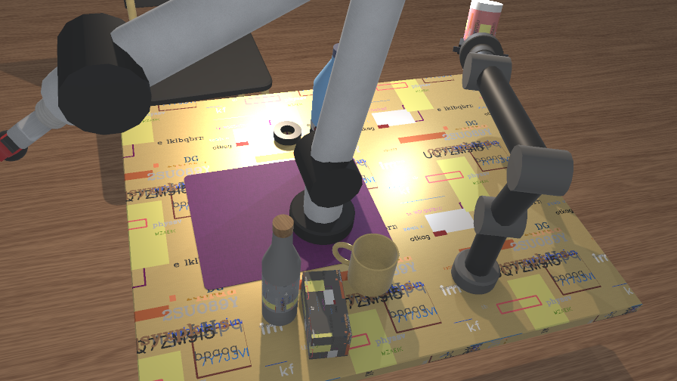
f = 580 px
Operator: i need the depth for the bottle @ (280, 274)
Robot: approximately 34.1 inches
Operator: Depth estimate for the mug @ (372, 258), please.
Robot: approximately 42.2 inches
Operator: Where along the depth axis is the box @ (325, 314), counting from the camera?
Robot: approximately 36.0 inches
Operator: Is it the spot at (349, 26) or the spot at (110, 305) that's farther from the camera?
Robot: the spot at (110, 305)
